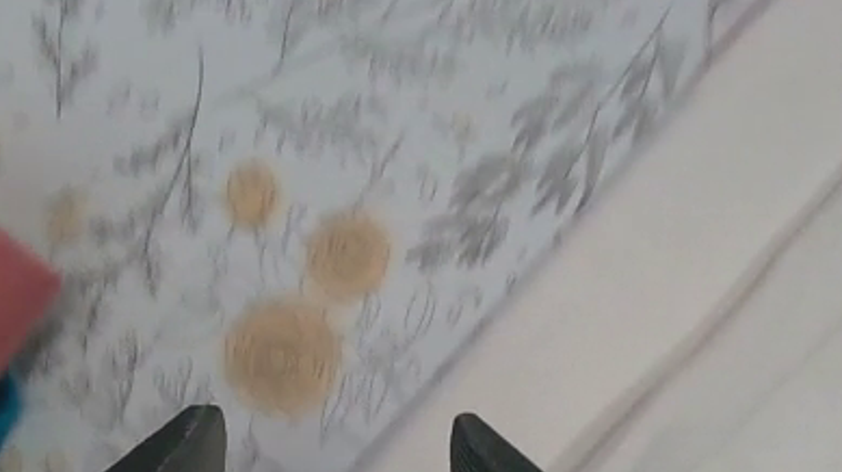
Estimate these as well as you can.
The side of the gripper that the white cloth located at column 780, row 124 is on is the right.
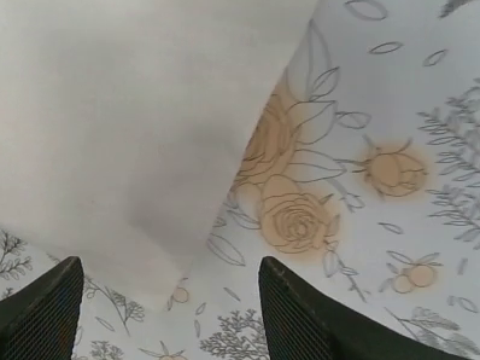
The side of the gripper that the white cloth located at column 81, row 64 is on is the left.
